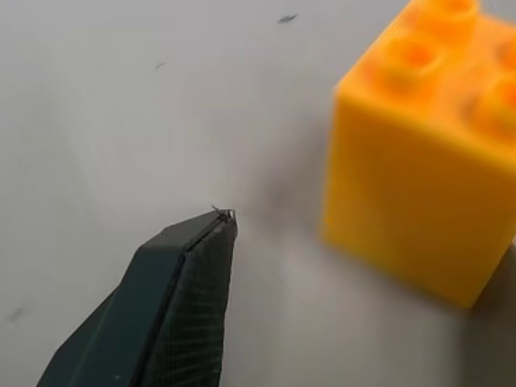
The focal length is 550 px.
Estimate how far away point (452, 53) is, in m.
0.087
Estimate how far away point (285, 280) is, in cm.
10.1
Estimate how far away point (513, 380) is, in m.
0.093
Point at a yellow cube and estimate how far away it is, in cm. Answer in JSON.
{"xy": [454, 107], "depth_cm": 7.9}
